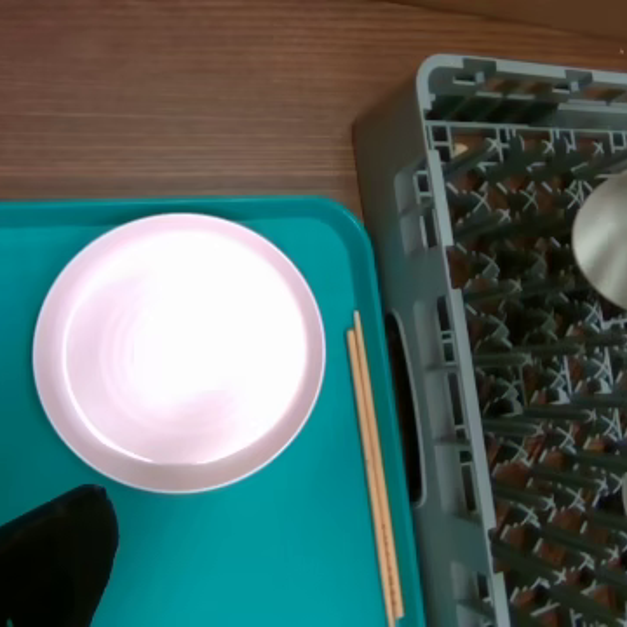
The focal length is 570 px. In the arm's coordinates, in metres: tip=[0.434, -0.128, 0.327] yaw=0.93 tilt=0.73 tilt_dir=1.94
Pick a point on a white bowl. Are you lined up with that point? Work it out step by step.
White bowl: at (182, 350)
Where the gripper would land if it went straight down: (177, 422)
Gap right in the image ≈ 0.000 m
Gap up in the image ≈ 0.049 m
Image right, in the arm's axes = (cos(yaw), sin(yaw)) = (cos(0.93), sin(0.93)) = (0.598, 0.802)
Image up, in the arm's axes = (-sin(yaw), cos(yaw)) = (-0.802, 0.598)
Move = gap right × image right + gap up × image up = 0.000 × (0.598, 0.802) + 0.049 × (-0.802, 0.598) = (-0.039, 0.029) m
Target = tip + move = (0.434, -0.128) + (-0.039, 0.029) = (0.395, -0.099) m
Length of the move = √((-0.039)² + 0.029²) = 0.049 m
Lined up (within 0.02 m)? 0.049 ≥ 0.02, so no
